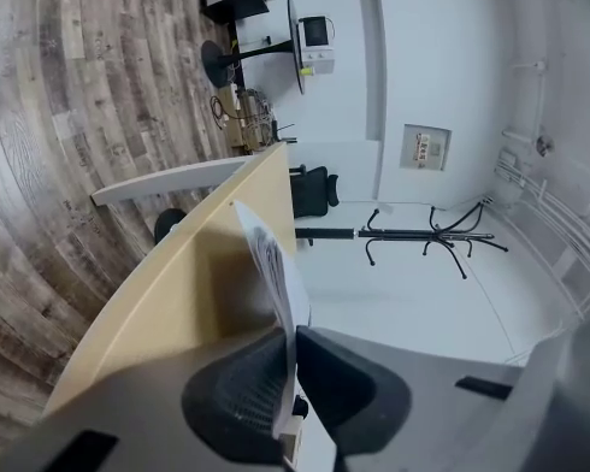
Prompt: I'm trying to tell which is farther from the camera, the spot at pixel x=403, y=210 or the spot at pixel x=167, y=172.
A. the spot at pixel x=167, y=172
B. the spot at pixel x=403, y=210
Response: B. the spot at pixel x=403, y=210

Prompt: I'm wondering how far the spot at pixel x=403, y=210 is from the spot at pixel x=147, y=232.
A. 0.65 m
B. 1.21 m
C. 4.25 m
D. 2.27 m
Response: D. 2.27 m

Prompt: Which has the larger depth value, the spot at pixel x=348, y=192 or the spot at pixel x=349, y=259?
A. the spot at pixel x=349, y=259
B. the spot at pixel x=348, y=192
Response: B. the spot at pixel x=348, y=192

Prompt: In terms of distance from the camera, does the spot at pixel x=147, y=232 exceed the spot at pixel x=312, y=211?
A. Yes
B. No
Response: B. No

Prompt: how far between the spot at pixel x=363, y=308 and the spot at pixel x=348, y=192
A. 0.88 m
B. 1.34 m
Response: B. 1.34 m

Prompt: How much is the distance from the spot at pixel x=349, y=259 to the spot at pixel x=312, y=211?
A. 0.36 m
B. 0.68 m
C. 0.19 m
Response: B. 0.68 m

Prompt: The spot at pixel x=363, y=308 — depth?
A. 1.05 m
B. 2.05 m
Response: A. 1.05 m

